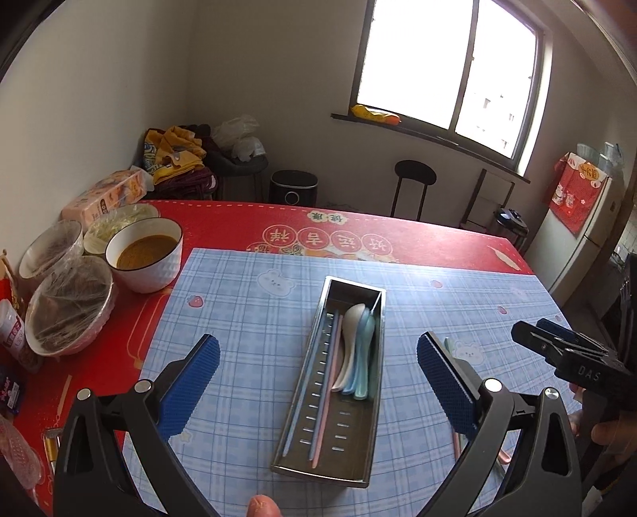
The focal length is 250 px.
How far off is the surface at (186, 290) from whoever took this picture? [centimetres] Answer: 36.4 centimetres
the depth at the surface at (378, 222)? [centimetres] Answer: 62.9 centimetres
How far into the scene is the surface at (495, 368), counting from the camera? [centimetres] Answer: 31.4 centimetres
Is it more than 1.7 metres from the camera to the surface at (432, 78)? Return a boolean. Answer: False
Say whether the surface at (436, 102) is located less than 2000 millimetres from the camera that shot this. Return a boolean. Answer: True
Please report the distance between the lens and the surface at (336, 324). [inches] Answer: 13.9 inches
